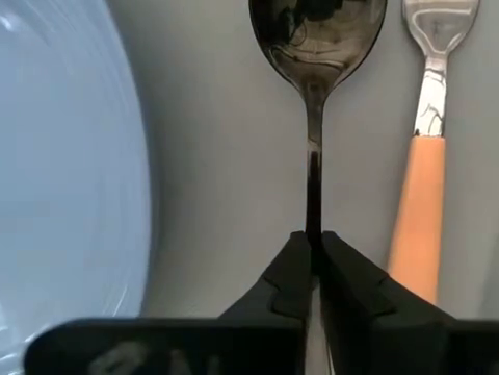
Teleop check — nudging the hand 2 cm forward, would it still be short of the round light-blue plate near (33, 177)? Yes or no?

yes

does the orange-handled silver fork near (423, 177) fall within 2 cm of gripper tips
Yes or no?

no

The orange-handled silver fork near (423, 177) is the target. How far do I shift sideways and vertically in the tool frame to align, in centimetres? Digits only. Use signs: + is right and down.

3.4, -2.2

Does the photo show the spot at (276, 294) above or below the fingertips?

below

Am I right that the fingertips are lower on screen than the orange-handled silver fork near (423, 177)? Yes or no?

yes

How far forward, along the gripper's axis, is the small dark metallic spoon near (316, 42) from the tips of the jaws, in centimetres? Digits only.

1.2

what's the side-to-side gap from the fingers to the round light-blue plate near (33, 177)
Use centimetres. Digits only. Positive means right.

-11.5

